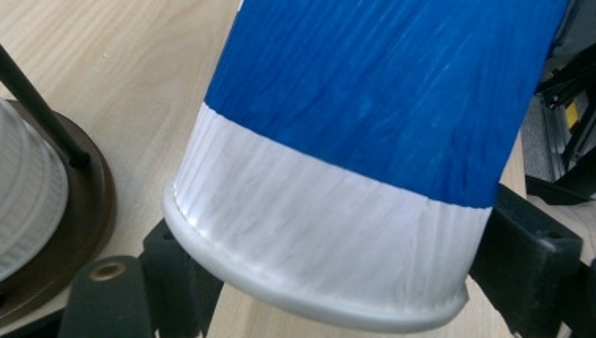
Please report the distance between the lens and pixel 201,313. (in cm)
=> Depth: 7 cm.
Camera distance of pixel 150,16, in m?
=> Close to 0.23 m.
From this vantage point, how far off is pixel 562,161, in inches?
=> It's roughly 42 in from the lens.
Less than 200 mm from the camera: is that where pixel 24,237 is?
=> yes
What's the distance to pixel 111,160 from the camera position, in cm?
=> It's 18 cm away.
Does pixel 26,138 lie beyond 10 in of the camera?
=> no
